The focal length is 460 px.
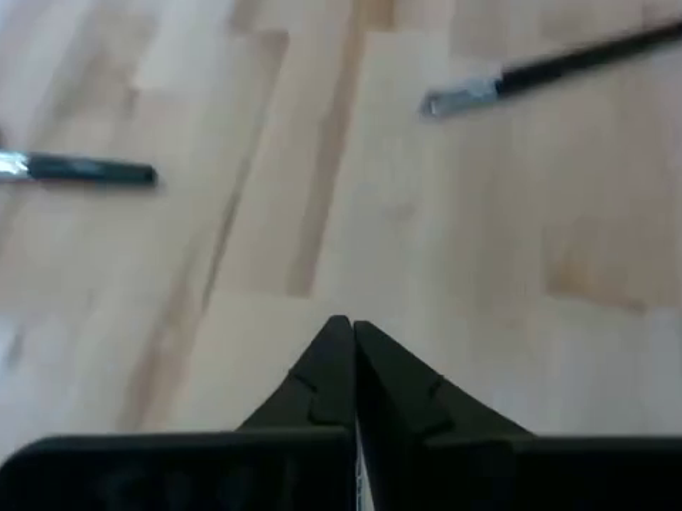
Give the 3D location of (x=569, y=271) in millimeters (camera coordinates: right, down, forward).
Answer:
(84, 6, 173)

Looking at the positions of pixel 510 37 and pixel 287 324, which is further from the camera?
pixel 510 37

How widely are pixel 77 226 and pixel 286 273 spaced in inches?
4.31

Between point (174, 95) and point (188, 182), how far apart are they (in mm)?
61

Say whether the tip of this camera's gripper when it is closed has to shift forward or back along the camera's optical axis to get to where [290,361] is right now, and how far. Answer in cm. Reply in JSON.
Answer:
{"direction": "forward", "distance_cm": 6.3}

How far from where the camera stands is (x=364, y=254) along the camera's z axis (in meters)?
0.188

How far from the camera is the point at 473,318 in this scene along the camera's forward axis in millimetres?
170

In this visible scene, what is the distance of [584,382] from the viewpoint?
156mm

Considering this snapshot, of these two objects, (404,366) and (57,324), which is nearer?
(404,366)

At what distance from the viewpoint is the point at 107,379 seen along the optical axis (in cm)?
17.8

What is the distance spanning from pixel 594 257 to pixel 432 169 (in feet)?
0.234

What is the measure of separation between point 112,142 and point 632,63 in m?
0.252

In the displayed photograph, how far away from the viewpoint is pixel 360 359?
0.085m

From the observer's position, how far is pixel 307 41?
0.247 meters

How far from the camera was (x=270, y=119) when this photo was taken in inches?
8.91

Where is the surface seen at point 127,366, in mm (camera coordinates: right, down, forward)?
(-86, 45, 179)

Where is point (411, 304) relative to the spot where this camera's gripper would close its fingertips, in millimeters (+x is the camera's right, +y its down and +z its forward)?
(22, -2, 66)

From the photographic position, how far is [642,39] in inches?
8.39

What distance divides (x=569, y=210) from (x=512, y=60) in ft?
0.275

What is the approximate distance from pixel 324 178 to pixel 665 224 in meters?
0.134

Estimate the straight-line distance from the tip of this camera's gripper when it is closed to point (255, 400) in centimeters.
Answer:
7.6

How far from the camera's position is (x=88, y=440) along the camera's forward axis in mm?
35

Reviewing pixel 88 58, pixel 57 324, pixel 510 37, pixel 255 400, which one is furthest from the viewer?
pixel 88 58

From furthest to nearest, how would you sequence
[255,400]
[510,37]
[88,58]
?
1. [88,58]
2. [510,37]
3. [255,400]

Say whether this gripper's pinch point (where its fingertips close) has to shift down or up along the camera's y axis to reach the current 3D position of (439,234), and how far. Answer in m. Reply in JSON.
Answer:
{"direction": "up", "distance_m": 0.028}

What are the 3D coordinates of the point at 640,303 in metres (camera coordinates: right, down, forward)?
(0.104, 0.017, 0.165)
